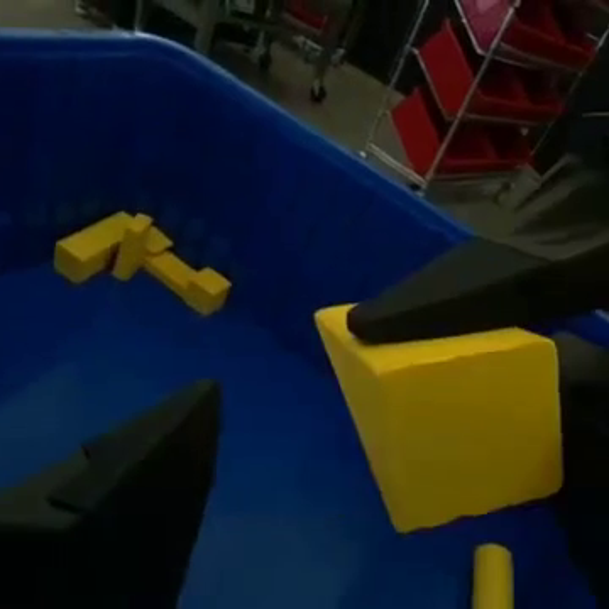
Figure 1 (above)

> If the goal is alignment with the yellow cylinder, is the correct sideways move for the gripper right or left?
Right.
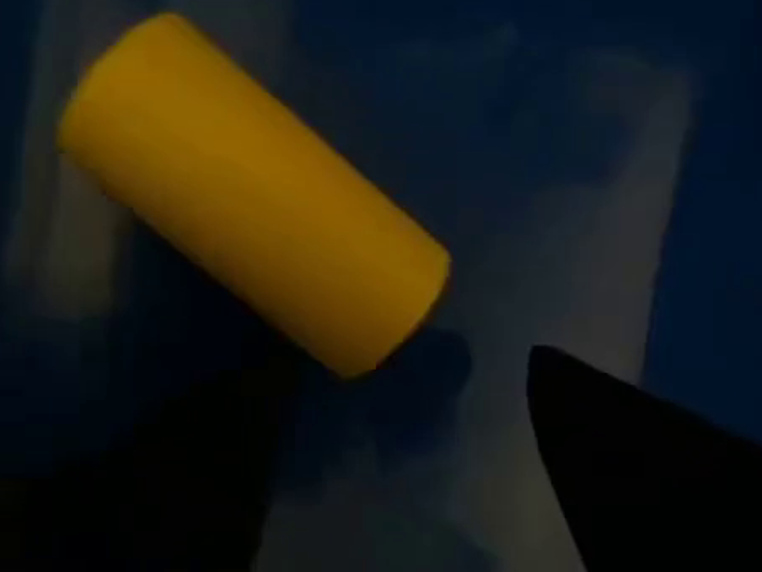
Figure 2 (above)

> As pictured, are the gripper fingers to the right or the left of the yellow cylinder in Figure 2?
Right.
